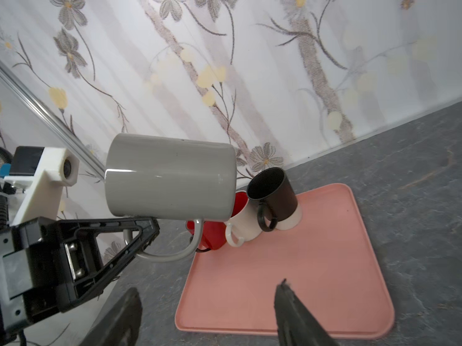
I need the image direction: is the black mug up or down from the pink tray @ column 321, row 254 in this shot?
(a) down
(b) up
b
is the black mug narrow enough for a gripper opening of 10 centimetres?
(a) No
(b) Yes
b
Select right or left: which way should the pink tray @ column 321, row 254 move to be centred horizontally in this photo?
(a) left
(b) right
a
